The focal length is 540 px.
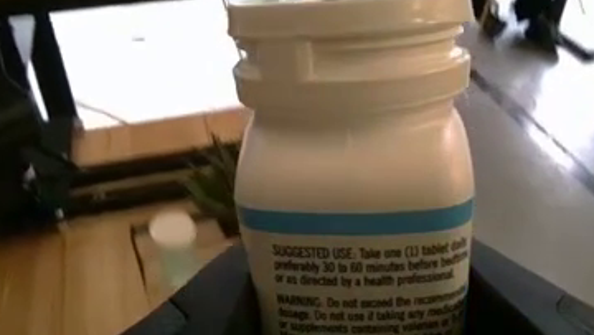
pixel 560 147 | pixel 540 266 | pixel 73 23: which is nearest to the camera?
pixel 540 266

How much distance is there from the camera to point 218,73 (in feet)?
8.43

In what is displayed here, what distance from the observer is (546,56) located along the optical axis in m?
2.73

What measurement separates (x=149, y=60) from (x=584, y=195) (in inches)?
79.94

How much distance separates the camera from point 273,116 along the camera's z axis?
0.250 feet

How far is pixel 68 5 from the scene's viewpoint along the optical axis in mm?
836

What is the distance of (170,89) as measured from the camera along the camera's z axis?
2.44 meters

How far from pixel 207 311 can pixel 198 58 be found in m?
2.73

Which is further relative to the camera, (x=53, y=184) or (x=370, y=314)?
(x=53, y=184)

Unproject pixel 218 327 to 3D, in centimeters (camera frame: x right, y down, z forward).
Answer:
(-1.0, 2.0, 6.7)

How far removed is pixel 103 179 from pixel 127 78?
1.99m

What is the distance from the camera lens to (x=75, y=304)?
52.7 cm

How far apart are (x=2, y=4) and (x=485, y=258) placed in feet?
2.93

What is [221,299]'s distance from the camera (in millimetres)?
74

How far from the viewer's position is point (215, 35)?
2.90 meters

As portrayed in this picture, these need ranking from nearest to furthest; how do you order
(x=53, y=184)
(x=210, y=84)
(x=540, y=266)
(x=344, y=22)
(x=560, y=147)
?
(x=344, y=22)
(x=53, y=184)
(x=540, y=266)
(x=560, y=147)
(x=210, y=84)

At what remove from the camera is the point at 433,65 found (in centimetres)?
7.2

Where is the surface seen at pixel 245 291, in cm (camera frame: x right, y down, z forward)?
(-0.8, 1.8, 7.8)

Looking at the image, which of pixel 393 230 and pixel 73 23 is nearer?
pixel 393 230

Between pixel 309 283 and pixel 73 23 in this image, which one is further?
pixel 73 23

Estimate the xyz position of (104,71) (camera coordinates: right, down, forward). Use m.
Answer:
(-0.921, -0.458, 2.562)

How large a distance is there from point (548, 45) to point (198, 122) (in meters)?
2.61

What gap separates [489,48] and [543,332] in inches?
117.18
